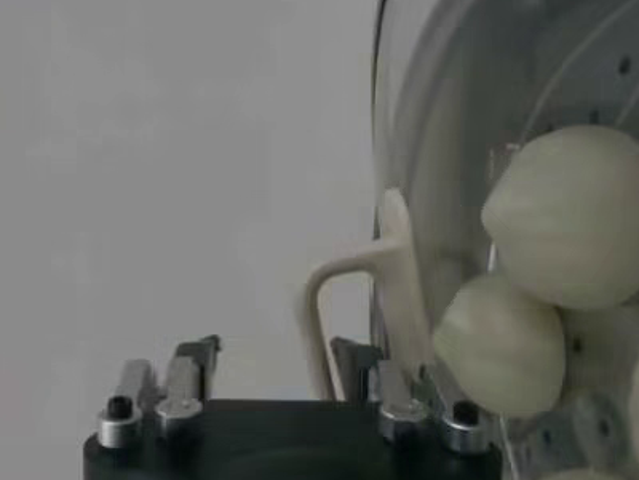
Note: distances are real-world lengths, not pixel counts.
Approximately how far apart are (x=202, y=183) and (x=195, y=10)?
0.16 m

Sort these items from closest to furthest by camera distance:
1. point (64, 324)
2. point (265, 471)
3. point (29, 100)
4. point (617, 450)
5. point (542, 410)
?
point (265, 471), point (617, 450), point (542, 410), point (29, 100), point (64, 324)

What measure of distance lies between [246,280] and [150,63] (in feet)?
0.74

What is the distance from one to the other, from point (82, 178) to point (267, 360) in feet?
0.83

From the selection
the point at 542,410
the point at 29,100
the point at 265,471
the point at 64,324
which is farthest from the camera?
the point at 64,324

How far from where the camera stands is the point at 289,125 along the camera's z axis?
51.3 cm

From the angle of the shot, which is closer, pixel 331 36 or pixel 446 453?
pixel 446 453

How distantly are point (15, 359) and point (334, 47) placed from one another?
0.43 metres

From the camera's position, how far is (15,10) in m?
0.44

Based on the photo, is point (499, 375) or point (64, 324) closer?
point (499, 375)

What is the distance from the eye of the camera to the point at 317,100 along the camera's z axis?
0.52 meters

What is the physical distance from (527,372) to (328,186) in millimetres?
303

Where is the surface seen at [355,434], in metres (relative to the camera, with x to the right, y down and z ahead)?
(0.010, 0.055, 0.152)

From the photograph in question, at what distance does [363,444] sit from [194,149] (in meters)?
0.40

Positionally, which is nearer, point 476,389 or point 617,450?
point 617,450

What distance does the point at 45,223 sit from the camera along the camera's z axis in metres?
0.47

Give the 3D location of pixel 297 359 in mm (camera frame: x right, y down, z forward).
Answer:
(-23, 118, 531)

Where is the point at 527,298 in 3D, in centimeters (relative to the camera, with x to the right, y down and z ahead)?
(10.0, 2.8, 27.0)

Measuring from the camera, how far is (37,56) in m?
0.45

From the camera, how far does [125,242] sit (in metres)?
0.49

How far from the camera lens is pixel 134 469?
128mm

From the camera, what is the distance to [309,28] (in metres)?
0.50

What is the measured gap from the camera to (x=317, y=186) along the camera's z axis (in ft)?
1.72
